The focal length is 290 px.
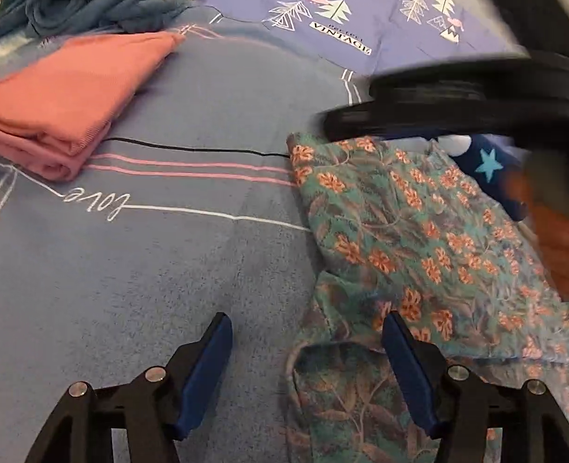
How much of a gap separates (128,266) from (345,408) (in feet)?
0.415

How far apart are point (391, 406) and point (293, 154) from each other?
0.158 metres

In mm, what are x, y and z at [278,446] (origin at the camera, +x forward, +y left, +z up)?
(85, 4, -80)

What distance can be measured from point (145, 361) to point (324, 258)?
0.097 meters

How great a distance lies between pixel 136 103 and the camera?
0.857 feet

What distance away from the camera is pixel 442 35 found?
70.7 cm

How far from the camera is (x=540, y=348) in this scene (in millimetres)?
179

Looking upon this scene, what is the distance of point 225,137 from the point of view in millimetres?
227

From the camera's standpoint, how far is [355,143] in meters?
0.215

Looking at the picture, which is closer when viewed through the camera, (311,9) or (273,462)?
(273,462)

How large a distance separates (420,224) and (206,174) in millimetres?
156

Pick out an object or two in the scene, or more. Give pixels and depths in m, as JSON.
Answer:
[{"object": "star pillow", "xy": [488, 163], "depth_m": 0.378}, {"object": "floral garment", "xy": [405, 239], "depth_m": 0.172}, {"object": "bed", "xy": [124, 266], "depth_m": 0.137}]

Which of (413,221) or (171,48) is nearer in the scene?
(413,221)

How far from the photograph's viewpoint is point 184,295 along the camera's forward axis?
12.6 centimetres

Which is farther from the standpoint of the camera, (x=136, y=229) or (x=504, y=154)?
(x=504, y=154)

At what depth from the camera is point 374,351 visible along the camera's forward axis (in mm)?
116

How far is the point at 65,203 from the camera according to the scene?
0.169 metres

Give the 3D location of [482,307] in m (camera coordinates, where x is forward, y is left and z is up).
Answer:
(0.168, -0.144, -0.055)
